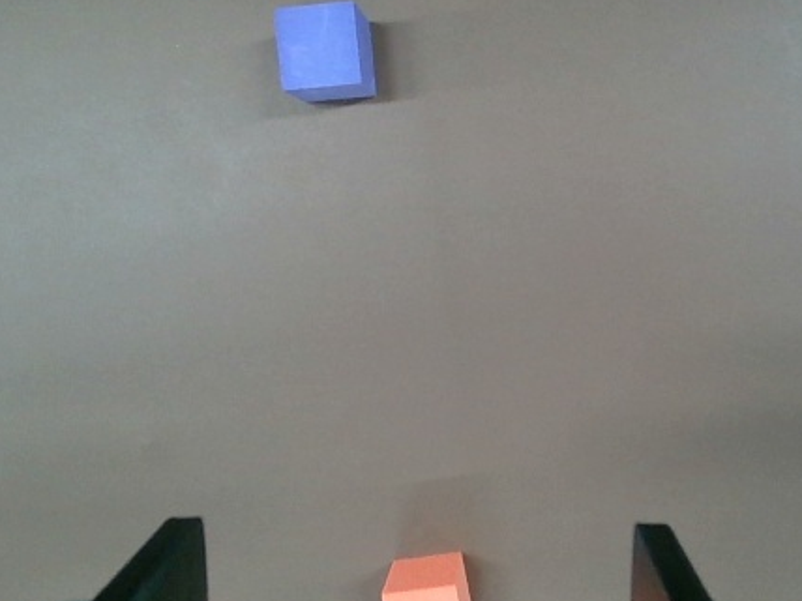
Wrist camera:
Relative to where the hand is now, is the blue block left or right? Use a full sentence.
Compared with the jaws, the blue block is off to the left.
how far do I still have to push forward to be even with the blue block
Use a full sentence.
Projected onto the approach axis, the distance from the fingertips to the blue block comes to 15.0 inches.
